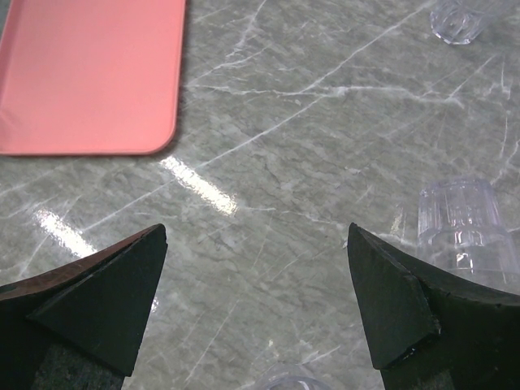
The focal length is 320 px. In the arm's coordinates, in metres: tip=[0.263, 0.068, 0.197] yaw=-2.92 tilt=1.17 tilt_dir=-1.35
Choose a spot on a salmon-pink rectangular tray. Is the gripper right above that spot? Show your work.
Salmon-pink rectangular tray: pixel (91, 67)
Spot straight below the gripper: (260, 264)
Error right in the image ≈ -0.211 m
Error up in the image ≈ 0.236 m
Image right, in the arm's axes = (cos(yaw), sin(yaw)) = (cos(-2.92), sin(-2.92)) = (-0.976, -0.220)
Image up, in the arm's axes = (-sin(yaw), cos(yaw)) = (0.220, -0.976)
Move = error right × image right + error up × image up = -0.211 × (-0.976, -0.220) + 0.236 × (0.220, -0.976) = (0.258, -0.184) m
Target = tip + move = (0.263, 0.068) + (0.258, -0.184) = (0.521, -0.116) m
Length of the move = √(0.258² + (-0.184)²) = 0.317 m
Lined up (within 0.02 m)? 0.317 ≥ 0.02, so no
